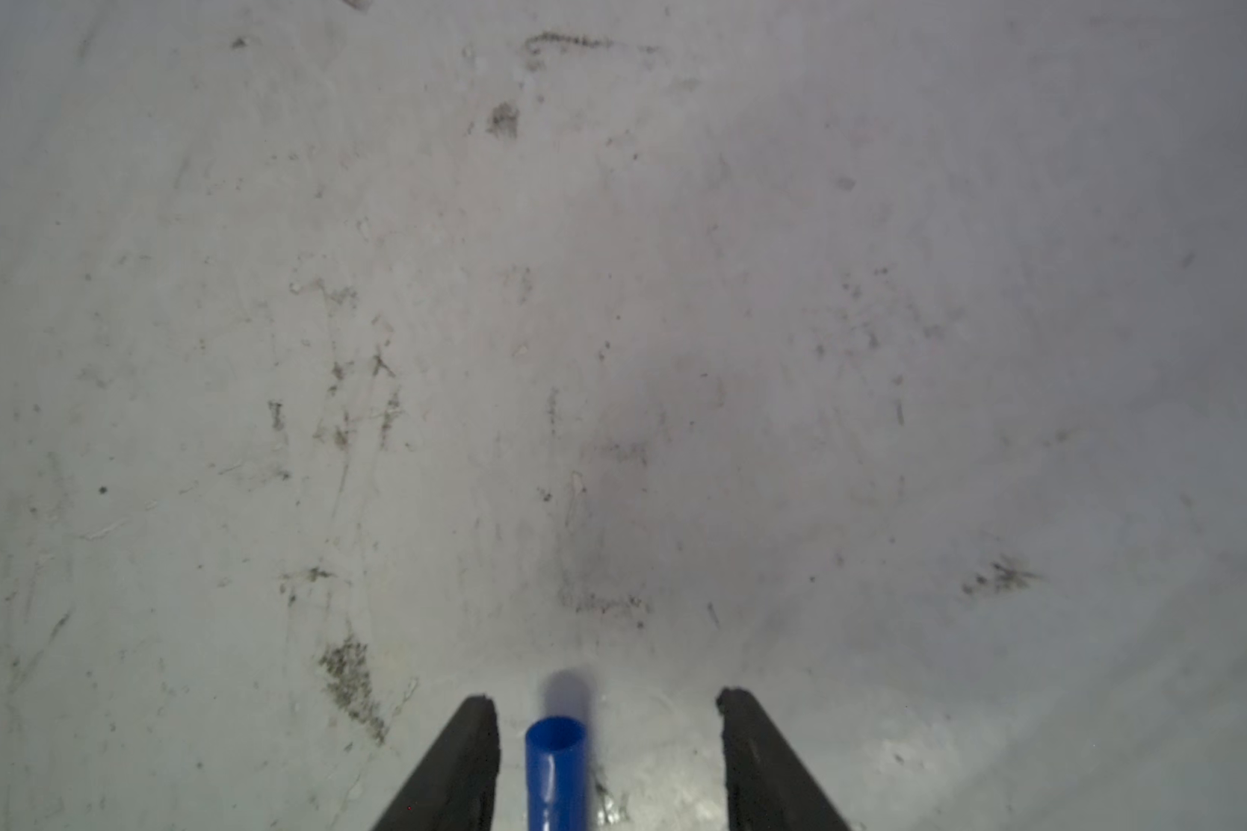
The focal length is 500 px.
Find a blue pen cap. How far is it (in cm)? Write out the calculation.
Pixel: (556, 797)
Endpoints: (527, 805), (588, 804)
Span in pixels = sqrt((588 - 527)^2 + (805 - 804)^2) = 61 px
Real span: about 1.3 cm
Depth = focal length * real span / span in pixels = 500 * 1.3 / 61 = 10.7 cm
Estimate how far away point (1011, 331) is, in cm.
10.0
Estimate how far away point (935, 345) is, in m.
0.103
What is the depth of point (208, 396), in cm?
14.3
